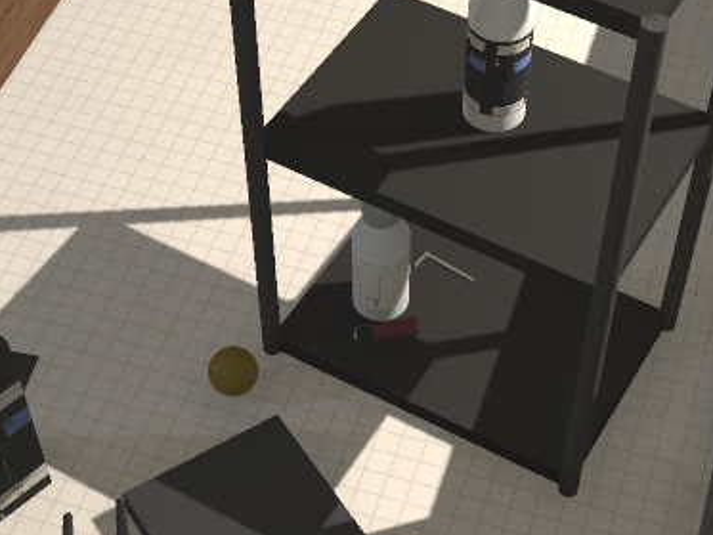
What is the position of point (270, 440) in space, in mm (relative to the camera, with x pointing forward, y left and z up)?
(1169, 65, -132)

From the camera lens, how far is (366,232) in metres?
1.188

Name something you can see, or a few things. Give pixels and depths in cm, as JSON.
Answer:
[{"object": "bottle", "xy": [497, 58], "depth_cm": 102.4}, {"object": "battery", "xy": [385, 329], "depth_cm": 123.2}]

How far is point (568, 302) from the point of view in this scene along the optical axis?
4.150 feet

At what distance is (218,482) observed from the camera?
1.146m

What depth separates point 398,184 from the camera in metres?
1.045

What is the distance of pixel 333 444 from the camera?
1197 millimetres

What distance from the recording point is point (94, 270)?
4.307 ft

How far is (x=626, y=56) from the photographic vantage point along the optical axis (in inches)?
58.30

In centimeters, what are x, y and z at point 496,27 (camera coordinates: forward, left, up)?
(100.5, -9.1, 15.6)

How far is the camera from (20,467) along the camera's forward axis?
1133 millimetres
